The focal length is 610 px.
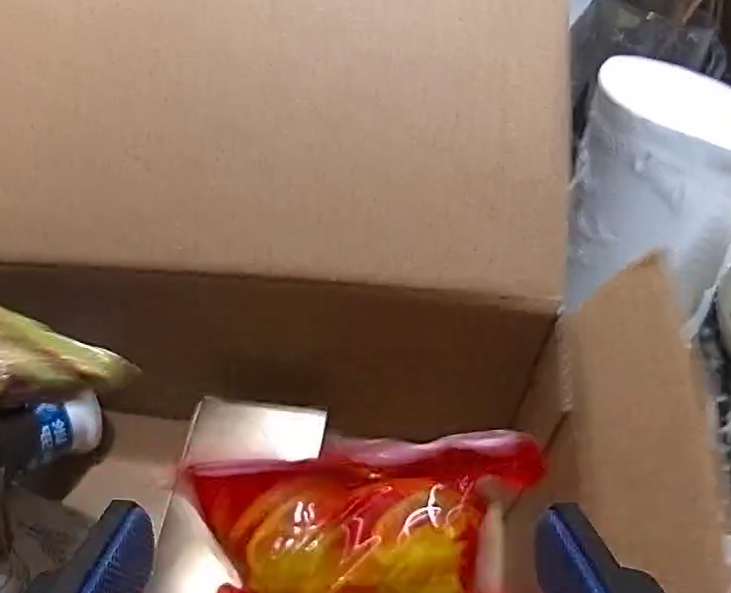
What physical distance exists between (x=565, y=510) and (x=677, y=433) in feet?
0.09

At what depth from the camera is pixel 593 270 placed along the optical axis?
244 mm

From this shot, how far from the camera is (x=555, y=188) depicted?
16.2 centimetres

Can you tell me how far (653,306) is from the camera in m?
0.12

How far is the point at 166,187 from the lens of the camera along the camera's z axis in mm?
168

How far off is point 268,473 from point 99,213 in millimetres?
92

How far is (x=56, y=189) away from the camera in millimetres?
171

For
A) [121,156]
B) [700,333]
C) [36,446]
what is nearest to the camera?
[36,446]

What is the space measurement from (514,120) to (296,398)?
0.12m

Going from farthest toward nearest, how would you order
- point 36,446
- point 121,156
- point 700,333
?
point 700,333 > point 121,156 > point 36,446

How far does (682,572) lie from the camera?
0.290 feet

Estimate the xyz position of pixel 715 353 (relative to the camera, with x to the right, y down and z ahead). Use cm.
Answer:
(18.5, 2.7, 28.3)

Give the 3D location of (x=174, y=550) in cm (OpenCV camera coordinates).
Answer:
(-5.6, 7.4, 16.2)

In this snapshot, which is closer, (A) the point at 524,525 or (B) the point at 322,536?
(B) the point at 322,536

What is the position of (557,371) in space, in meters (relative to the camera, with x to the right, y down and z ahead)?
(0.053, 0.020, 0.161)

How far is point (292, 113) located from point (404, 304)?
0.205 feet

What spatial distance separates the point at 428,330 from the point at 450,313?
0.40 inches

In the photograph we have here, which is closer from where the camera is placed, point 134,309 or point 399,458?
point 399,458

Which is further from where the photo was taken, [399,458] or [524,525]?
[524,525]

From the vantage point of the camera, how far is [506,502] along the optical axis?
0.20 meters

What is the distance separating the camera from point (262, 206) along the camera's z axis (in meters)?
0.17

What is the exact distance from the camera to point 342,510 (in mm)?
148

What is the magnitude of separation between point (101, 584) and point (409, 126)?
135 mm
